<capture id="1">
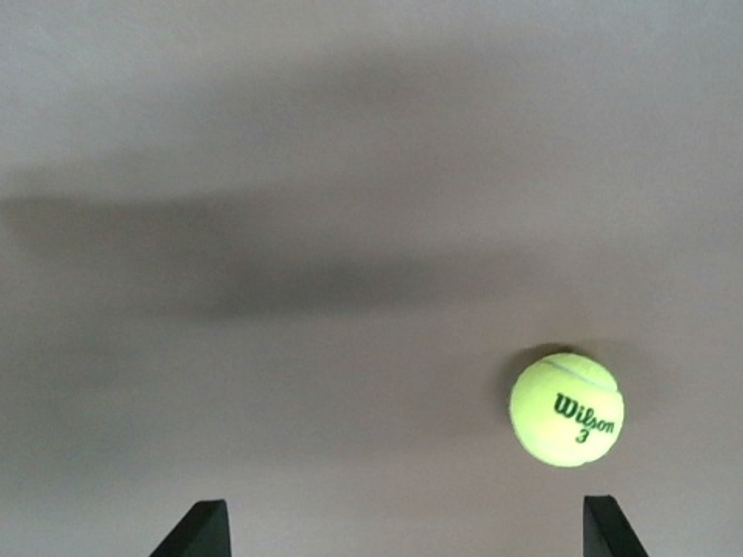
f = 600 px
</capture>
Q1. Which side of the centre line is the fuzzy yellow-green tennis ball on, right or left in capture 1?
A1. right

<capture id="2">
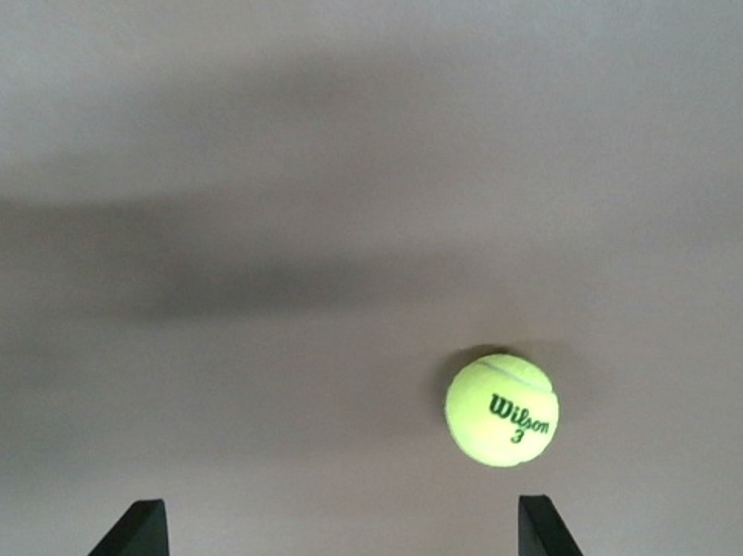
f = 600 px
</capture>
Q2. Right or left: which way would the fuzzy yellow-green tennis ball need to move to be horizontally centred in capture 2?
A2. left

